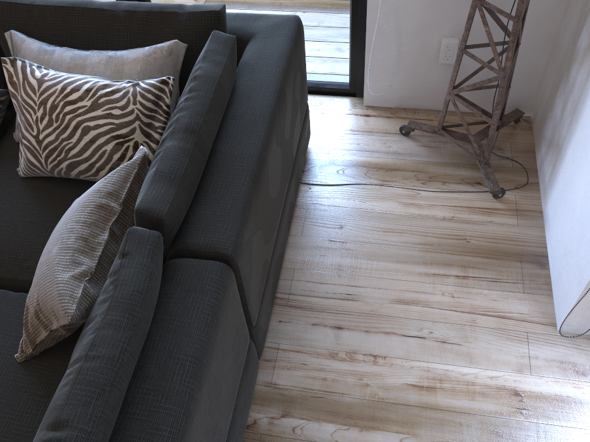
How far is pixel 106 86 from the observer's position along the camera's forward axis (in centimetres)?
161

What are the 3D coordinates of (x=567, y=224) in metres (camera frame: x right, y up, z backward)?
(0.83, -0.01, -1.76)

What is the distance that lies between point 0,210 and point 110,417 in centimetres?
94

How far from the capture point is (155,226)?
4.19 ft

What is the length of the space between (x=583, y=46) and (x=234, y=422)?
4.93ft

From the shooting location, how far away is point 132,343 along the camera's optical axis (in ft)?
3.61

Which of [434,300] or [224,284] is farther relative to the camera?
[434,300]

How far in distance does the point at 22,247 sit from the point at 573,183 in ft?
5.32

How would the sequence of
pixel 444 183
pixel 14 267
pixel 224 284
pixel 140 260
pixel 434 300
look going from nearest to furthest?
pixel 140 260
pixel 224 284
pixel 14 267
pixel 434 300
pixel 444 183

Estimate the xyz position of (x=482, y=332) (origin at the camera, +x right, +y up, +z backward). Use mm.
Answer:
(578, -345, -1778)

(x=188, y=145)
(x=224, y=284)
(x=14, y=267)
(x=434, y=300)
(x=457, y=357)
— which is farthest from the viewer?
(x=434, y=300)

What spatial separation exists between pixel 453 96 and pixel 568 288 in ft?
2.58

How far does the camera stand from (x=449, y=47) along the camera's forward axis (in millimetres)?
2150

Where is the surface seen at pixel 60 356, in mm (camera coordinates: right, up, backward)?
(-570, -329, -1413)

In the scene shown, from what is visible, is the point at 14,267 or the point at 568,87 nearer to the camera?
the point at 14,267

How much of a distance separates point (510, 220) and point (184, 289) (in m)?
1.29

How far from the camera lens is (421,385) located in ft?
5.54

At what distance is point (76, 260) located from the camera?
125 cm

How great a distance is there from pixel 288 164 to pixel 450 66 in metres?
0.84

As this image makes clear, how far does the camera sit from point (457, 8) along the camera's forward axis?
2051mm

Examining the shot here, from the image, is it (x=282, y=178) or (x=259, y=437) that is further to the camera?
(x=282, y=178)

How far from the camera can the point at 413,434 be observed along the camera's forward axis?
160 centimetres

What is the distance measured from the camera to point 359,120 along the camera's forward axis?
2.41 meters
